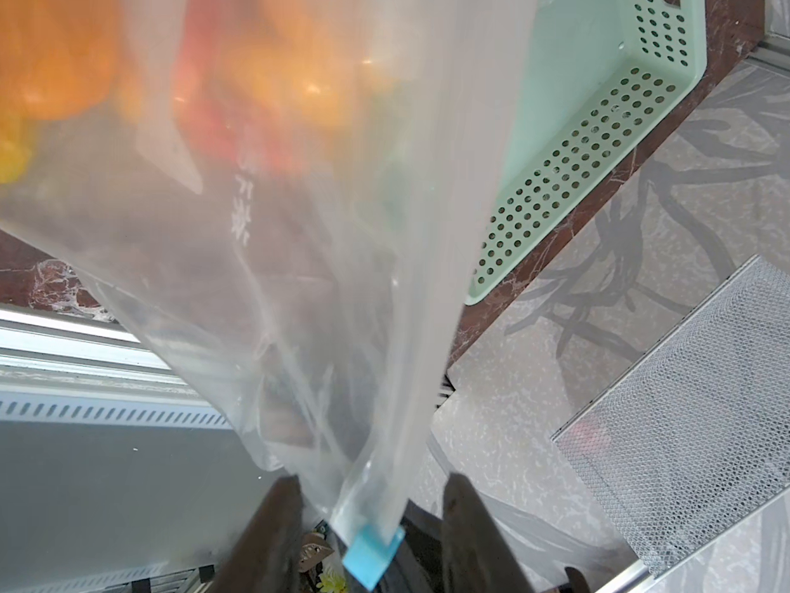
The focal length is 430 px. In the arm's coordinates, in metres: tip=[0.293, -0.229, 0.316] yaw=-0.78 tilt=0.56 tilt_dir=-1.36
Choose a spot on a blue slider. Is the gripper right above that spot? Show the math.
Blue slider: at (370, 560)
Where the gripper would land: (162, 45)
Error right in the picture ≈ -0.003 m
Error up in the picture ≈ -0.020 m
Picture right, in the arm's axes = (cos(yaw), sin(yaw)) = (cos(-0.78), sin(-0.78)) = (0.711, -0.703)
Picture up, in the arm's axes = (-sin(yaw), cos(yaw)) = (0.703, 0.711)
Move = error right * picture right + error up * picture up = -0.003 * (0.711, -0.703) + (-0.020) * (0.703, 0.711) = (-0.016, -0.012) m
New position = tip + move = (0.293, -0.229) + (-0.016, -0.012) = (0.277, -0.241) m
Distance to move = sqrt((-0.016)^2 + (-0.012)^2) = 0.02000 m
Lined up (within 0.02 m)? 0.02000 >= 0.02, so no
